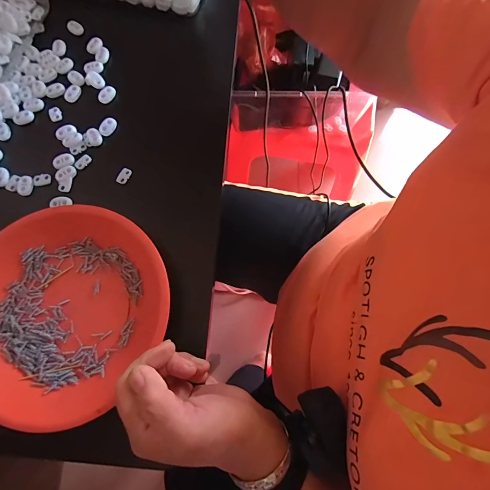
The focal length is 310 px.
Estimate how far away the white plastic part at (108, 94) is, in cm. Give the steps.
Edge pixels: (107, 85), (107, 104)
True span ≈ 2.2 cm
Span in pixels = 104 - 85 = 19 px
Depth = focal length × true span / span in pixels = 310 × 2.2 / 19 = 35.9 cm
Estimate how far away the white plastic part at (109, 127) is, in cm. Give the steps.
Edge pixels: (115, 119), (100, 134)
True span ≈ 2.4 cm
Span in pixels = √((115 - 100)² + (134 - 119)²) = 21 px
Depth = focal length × true span / span in pixels = 310 × 2.4 / 21 = 35.4 cm
